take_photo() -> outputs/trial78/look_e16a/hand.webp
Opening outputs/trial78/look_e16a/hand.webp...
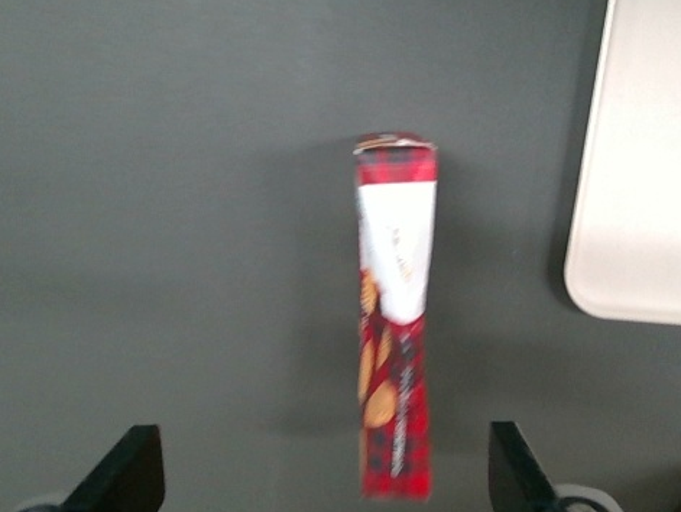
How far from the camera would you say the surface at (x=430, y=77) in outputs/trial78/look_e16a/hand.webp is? 37.3cm
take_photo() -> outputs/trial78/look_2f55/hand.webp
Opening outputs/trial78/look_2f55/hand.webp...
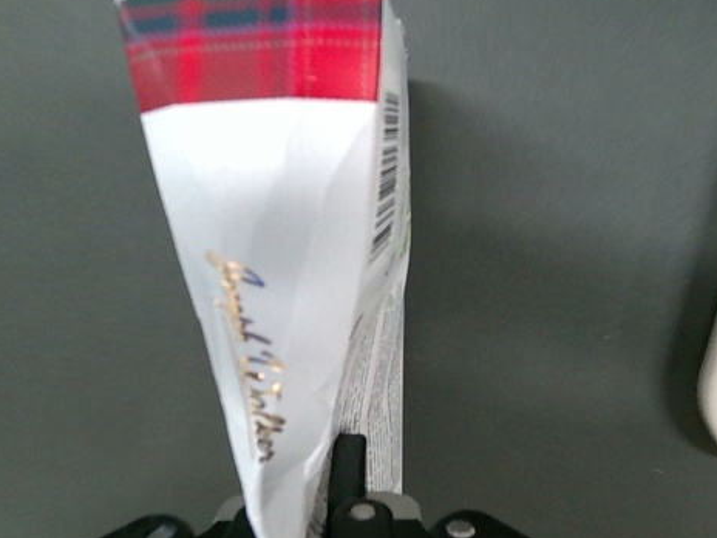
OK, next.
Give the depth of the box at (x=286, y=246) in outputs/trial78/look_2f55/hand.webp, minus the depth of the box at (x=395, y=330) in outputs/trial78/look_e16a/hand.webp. -21.9cm
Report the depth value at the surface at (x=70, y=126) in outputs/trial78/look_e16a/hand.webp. 39.8cm
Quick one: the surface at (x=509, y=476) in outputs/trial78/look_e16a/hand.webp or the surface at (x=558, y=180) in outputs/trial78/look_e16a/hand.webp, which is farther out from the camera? the surface at (x=558, y=180) in outputs/trial78/look_e16a/hand.webp
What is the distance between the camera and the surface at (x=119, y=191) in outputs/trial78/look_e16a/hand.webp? 40.7cm
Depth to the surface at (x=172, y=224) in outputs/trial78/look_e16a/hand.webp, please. 41.1cm
